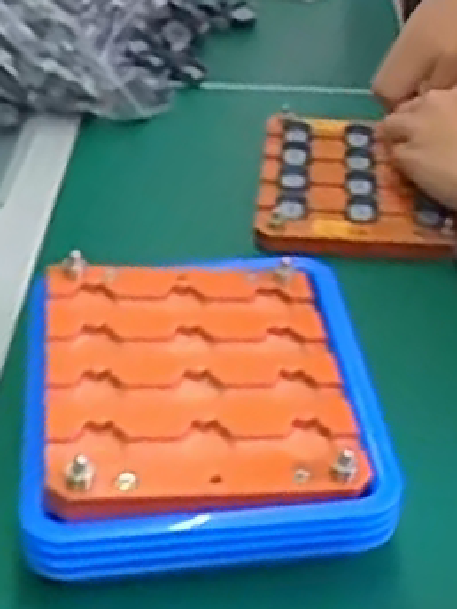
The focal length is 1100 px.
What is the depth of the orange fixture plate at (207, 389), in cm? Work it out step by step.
Endpoints: (44, 424), (357, 424)
Actual span ≈ 16.0 cm
Span in pixels = 357 - 44 = 313 px
Depth = focal length * actual span / span in pixels = 1100 * 16.0 / 313 = 56.2 cm
